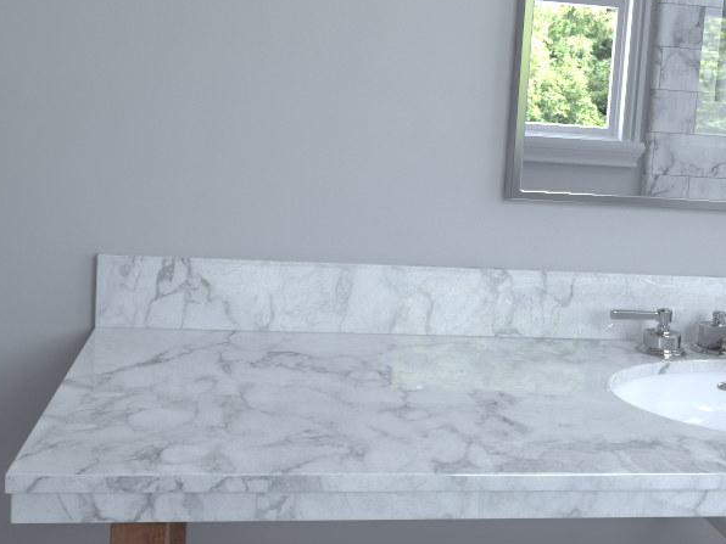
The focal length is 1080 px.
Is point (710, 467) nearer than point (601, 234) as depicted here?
Yes

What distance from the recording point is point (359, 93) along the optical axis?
1650 millimetres

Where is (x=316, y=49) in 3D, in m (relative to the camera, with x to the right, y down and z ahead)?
(-0.07, -0.34, 1.63)

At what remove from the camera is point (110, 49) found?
160cm

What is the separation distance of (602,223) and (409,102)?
1.22 feet

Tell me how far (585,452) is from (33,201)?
0.91 meters

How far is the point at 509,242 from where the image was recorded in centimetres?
172

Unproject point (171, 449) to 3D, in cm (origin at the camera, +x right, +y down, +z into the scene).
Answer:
(-19, 18, 113)

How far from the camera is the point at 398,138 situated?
1.67 metres

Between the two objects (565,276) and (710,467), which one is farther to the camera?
(565,276)

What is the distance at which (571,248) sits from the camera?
1.73 m

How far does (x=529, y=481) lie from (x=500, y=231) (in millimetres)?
670

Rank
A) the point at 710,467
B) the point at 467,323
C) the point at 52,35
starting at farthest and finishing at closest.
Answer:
the point at 467,323 > the point at 52,35 > the point at 710,467

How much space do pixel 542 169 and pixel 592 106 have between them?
13cm

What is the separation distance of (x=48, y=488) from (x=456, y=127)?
87 cm

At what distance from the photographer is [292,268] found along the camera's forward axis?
167cm

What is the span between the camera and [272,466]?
3.58 ft

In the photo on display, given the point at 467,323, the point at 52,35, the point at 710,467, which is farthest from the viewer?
the point at 467,323

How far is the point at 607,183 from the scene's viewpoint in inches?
66.5

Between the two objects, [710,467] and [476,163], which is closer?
[710,467]

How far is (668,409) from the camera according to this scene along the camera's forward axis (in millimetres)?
1616

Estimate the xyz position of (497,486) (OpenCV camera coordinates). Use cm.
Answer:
(14, 22, 110)

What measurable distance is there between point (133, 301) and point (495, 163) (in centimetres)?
59
